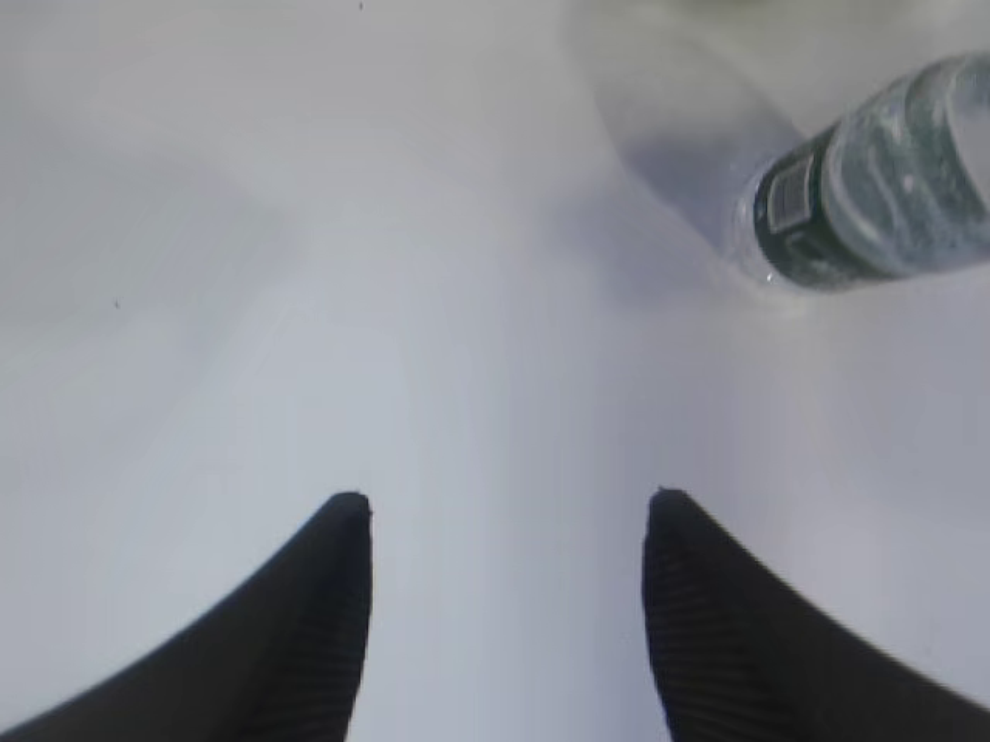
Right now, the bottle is 6 inches from the gripper tips.
